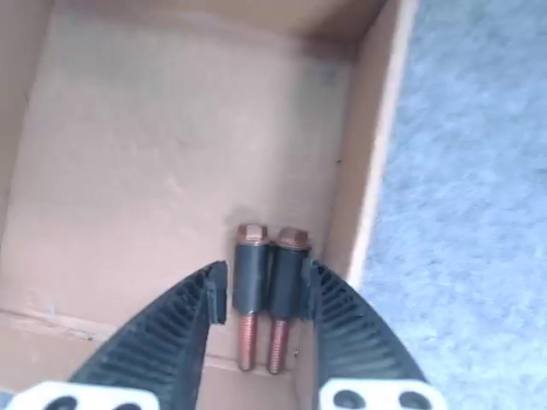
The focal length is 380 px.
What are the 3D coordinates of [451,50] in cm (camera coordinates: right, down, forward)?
(9.4, -8.4, 21.2)

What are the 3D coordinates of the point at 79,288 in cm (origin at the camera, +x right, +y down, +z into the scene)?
(-10.9, 4.5, 21.1)

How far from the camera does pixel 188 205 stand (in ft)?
0.695

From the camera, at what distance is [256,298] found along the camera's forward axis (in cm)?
19.3

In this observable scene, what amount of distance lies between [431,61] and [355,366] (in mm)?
184

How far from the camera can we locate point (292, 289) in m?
0.194

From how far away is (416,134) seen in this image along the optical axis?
0.212 m

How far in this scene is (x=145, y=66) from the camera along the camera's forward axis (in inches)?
8.42

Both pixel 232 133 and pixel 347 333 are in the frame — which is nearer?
pixel 347 333

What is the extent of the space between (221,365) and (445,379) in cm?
12.1

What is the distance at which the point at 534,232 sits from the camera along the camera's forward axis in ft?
0.685

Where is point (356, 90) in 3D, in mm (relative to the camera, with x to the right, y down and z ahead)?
(40, -60, 202)

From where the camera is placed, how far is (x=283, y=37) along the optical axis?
0.213 metres

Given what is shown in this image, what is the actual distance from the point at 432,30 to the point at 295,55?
0.076m

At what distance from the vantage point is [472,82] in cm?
21.1

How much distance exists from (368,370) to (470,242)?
15.4 cm

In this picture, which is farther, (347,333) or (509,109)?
(509,109)

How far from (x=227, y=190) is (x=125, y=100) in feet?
0.248

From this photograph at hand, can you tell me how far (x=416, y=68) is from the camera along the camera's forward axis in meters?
0.212

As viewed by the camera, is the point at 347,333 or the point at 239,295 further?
the point at 239,295

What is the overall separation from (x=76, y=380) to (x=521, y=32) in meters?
0.254
